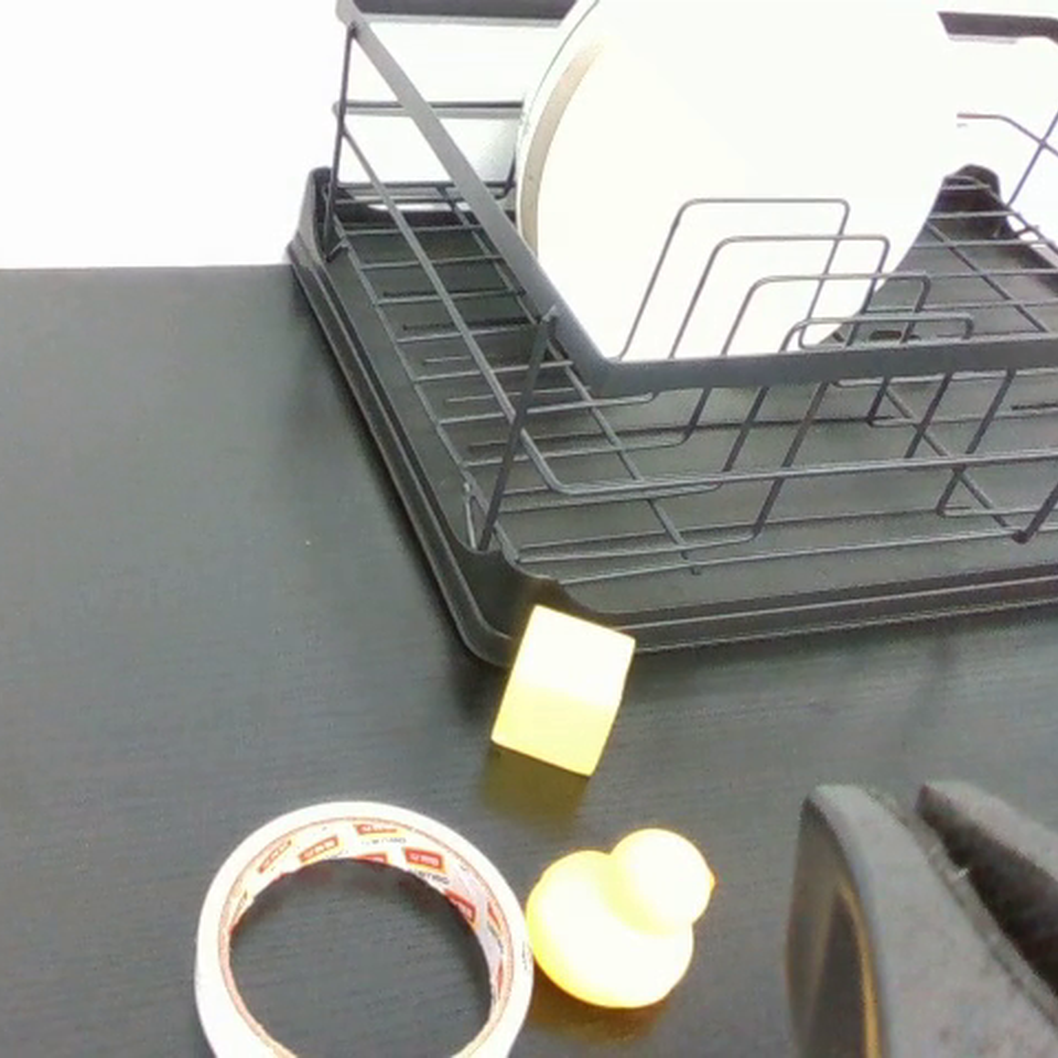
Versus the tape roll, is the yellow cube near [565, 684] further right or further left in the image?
Right
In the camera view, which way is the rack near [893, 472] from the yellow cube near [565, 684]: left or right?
Right
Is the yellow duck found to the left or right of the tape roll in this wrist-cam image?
Right
